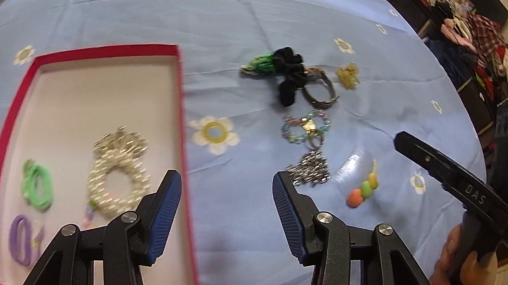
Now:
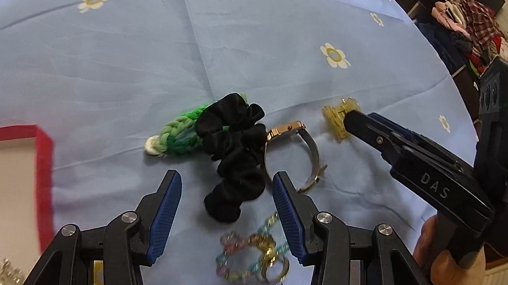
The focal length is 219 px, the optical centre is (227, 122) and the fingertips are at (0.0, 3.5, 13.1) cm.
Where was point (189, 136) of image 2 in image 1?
[266, 64]
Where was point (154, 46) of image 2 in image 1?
[236, 25]
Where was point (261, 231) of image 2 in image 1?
[307, 117]
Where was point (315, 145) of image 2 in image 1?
[331, 84]
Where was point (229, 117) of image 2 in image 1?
[286, 56]
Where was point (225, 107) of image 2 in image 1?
[284, 52]
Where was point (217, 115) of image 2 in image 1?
[281, 54]
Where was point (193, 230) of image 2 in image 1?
[268, 110]
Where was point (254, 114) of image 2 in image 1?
[298, 58]
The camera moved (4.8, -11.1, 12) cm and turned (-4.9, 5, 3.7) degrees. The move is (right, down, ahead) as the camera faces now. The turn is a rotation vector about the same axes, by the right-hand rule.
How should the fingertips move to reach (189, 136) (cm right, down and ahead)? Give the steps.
In image 1: (266, 64)
Lens distortion: small
With the camera's turn undone = (266, 64) rotated by (4.9, -5, -3.7) degrees = (243, 42)
Parallax in y = 42 - 136 = -94 px
Pixels from centre = 42 - 122 = -80 px
Depth = (focal length * move down - pixels from centre * move ahead) / parallax = (219 * (-11.1) - (-80) * 12) / (-94) = (-2430.9 - (-960)) / (-94) = -1470.9 / (-94) = 15.6 cm
Right of the camera = (x - centre x) * depth / focal length = (189 - 227) * 15.6 / 219 = -2.7 cm
Down from the camera = (y - centre y) * depth / focal length = (136 - 122) * 15.6 / 219 = 1.0 cm
From the fingertips = (right, down, depth) - fingertips = (-2.7, 1.0, 15.6) - (0.0, 3.5, 13.1) = (-2.7, -2.5, 2.5) cm
Between the fingers? no
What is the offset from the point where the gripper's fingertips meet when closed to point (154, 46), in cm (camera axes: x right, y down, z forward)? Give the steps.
In image 1: (236, 25)
Lens distortion: too large to triangulate
Depth by eye ~ 19.6 cm
Right of the camera ~ -7.1 cm
Down from the camera ~ -7.4 cm
From the fingertips = (right, down, depth) - fingertips = (-7.1, -7.4, 19.6) - (0.0, 3.5, 13.1) = (-7.1, -10.9, 6.5) cm
Between the fingers? no
